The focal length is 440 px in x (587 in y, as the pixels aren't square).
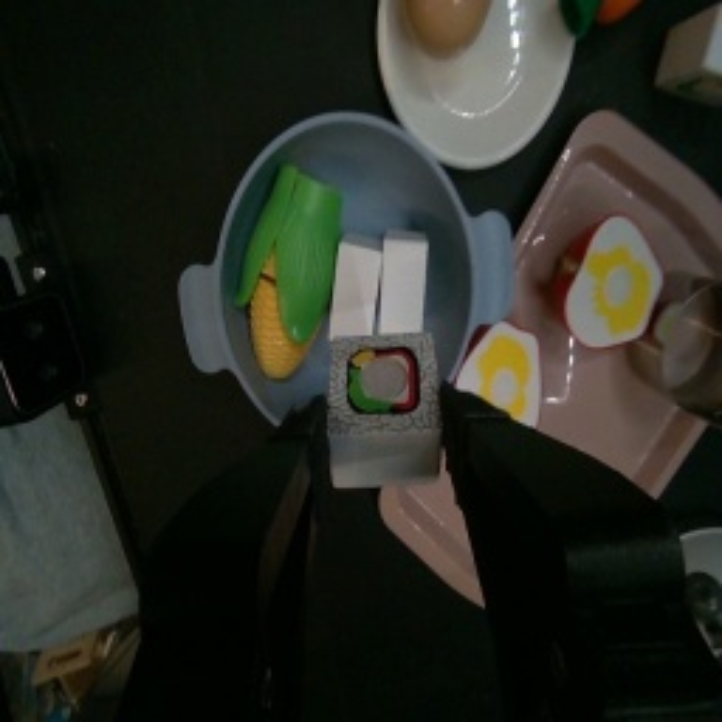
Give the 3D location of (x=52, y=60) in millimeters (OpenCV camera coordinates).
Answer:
(-175, -128, 248)

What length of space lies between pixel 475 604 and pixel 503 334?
14.8cm

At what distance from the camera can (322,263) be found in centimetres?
21.8

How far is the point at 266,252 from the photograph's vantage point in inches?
8.37

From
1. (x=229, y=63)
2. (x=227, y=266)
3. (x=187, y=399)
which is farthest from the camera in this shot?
(x=187, y=399)

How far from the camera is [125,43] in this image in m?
0.245

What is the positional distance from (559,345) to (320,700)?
0.817ft

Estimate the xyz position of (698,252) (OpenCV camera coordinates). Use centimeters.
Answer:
(19.1, -4.7, 24.8)

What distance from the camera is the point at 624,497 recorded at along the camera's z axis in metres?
0.078

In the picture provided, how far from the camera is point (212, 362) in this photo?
0.713 feet

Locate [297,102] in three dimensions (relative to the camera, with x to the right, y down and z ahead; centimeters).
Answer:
(-3.5, -10.8, 24.5)

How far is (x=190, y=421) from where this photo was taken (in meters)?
0.282

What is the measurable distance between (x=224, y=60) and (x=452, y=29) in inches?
4.95

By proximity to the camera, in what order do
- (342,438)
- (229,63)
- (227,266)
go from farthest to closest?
1. (229,63)
2. (227,266)
3. (342,438)

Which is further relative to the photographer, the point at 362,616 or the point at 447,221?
the point at 362,616

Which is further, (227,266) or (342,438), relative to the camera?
(227,266)

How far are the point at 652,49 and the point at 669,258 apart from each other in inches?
3.33

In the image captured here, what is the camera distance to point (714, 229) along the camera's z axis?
0.786 ft

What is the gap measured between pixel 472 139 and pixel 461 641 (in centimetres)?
24.6

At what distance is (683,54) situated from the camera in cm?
21.7

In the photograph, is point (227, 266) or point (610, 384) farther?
point (610, 384)

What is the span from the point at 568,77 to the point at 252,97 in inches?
6.81

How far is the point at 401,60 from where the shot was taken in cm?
23.2
